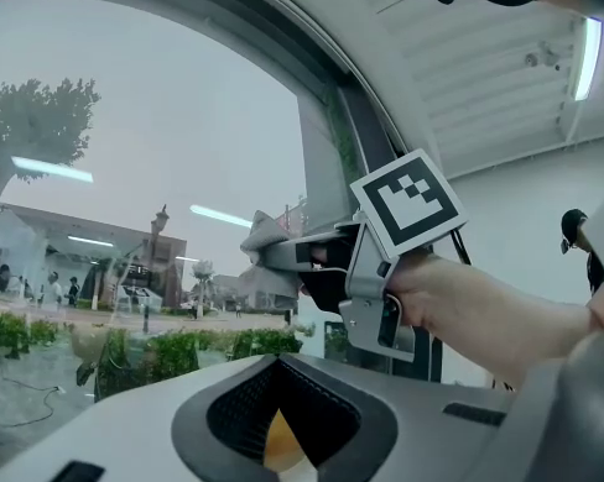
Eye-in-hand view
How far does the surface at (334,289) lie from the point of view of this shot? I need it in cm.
About 18.0 cm.

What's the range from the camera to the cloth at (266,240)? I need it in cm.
About 19.7 cm.

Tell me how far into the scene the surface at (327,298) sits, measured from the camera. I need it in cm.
About 18.9 cm.

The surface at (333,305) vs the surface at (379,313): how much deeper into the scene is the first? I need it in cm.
About 4.6 cm.

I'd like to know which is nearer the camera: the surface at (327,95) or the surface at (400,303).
The surface at (400,303).

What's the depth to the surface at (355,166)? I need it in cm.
About 80.1 cm.

